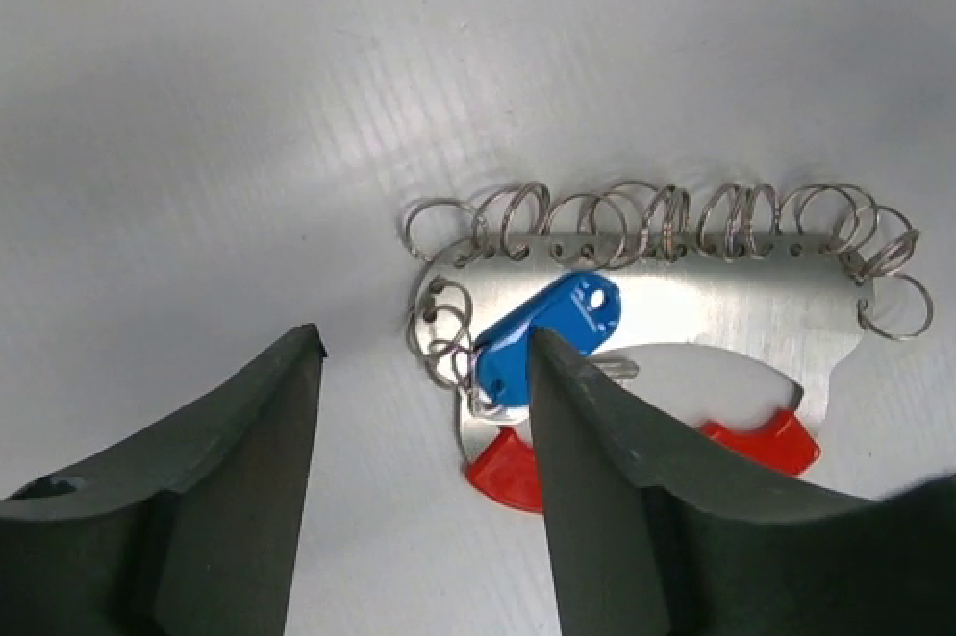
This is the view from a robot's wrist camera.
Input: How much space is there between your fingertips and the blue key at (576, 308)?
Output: Estimated at 8.0 centimetres.
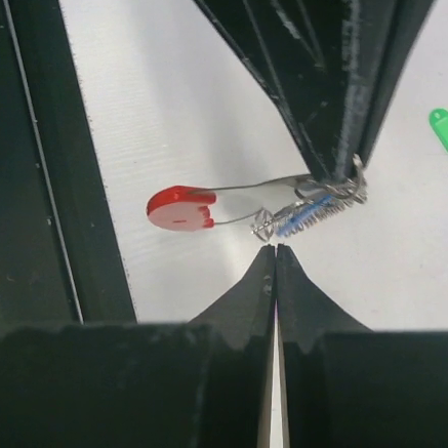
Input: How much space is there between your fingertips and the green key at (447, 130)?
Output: Estimated at 26.9 centimetres.
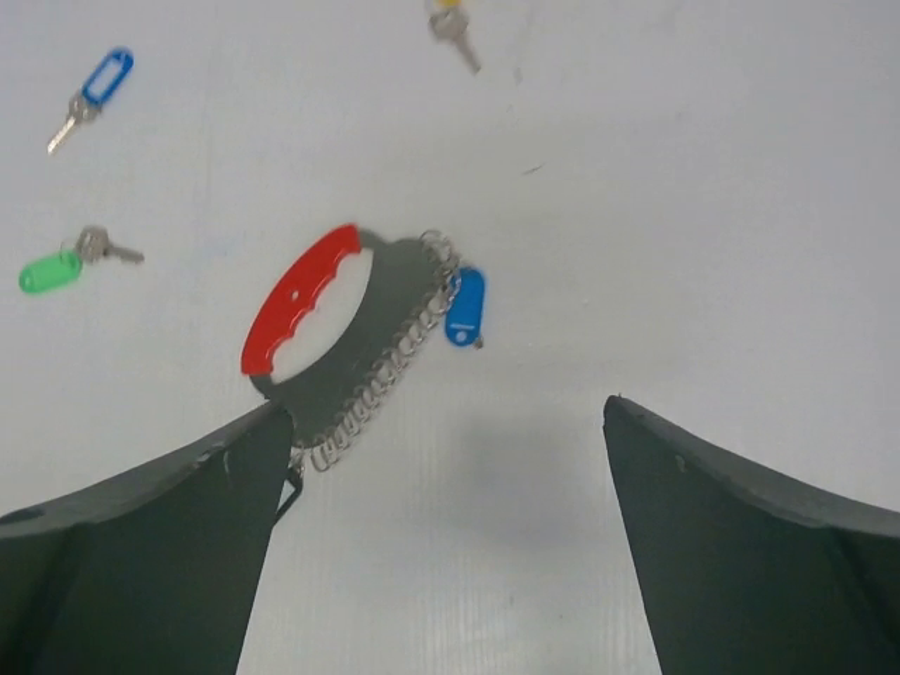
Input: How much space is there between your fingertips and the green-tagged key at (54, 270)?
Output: Estimated at 36.0 centimetres.
